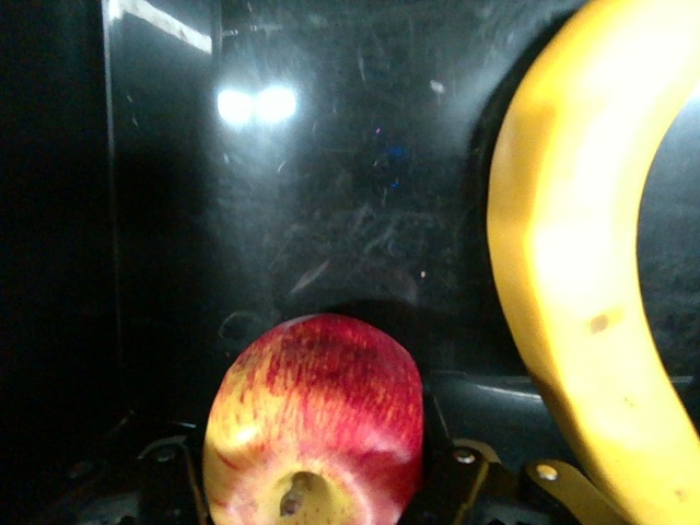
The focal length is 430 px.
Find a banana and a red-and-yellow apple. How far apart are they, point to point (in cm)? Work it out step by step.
Banana: pixel (580, 273), depth ≈ 11.1 cm
Red-and-yellow apple: pixel (317, 405), depth ≈ 11.2 cm
Offset in the image plane ≈ 7.7 cm
Depth offset = 11.2 - 11.1 = 0.1 cm
Straight-line distance = √(offset in the image plane² + depth offset²) = √(7.7² + 0.1²) = 7.7 cm
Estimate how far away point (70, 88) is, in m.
0.138
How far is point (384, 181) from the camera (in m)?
0.151
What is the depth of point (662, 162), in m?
0.137
